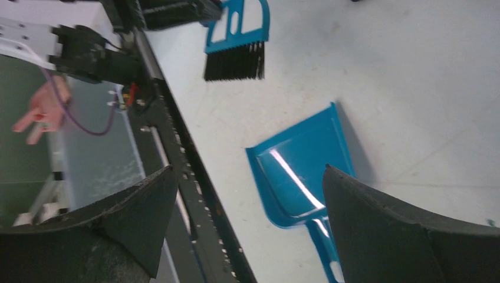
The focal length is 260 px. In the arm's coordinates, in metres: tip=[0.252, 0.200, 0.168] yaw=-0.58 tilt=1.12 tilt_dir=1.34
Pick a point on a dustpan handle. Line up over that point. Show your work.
Dustpan handle: at (318, 225)
Where the gripper would land: (334, 170)
Gap right in the image: about -0.018 m
Gap up in the image: about -0.060 m
Image right, in the arm's axes = (cos(yaw), sin(yaw)) = (cos(-0.58), sin(-0.58)) = (0.836, -0.548)
Image up, in the arm's axes = (-sin(yaw), cos(yaw)) = (0.548, 0.836)
Move = gap right * image right + gap up * image up = -0.018 * (0.836, -0.548) + (-0.060) * (0.548, 0.836) = (-0.048, -0.040) m
Goal = tip + move = (0.252, 0.200) + (-0.048, -0.040) = (0.204, 0.160) m
Length of the move = sqrt((-0.048)^2 + (-0.040)^2) = 0.062 m
Lined up already (within 0.02 m)? 0.062 >= 0.02, so no
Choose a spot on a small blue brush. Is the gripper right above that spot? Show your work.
Small blue brush: at (234, 54)
Where the gripper would land: (334, 170)
Gap right in the image: about -0.059 m
Gap up in the image: about 0.111 m
Image right, in the arm's axes = (cos(yaw), sin(yaw)) = (cos(-0.58), sin(-0.58)) = (0.836, -0.548)
Image up, in the arm's axes = (-sin(yaw), cos(yaw)) = (0.548, 0.836)
Move = gap right * image right + gap up * image up = -0.059 * (0.836, -0.548) + 0.111 * (0.548, 0.836) = (0.012, 0.125) m
Goal = tip + move = (0.252, 0.200) + (0.012, 0.125) = (0.264, 0.325) m
Length of the move = sqrt(0.012^2 + 0.125^2) = 0.126 m
Lined up (within 0.02 m)? 0.126 >= 0.02, so no
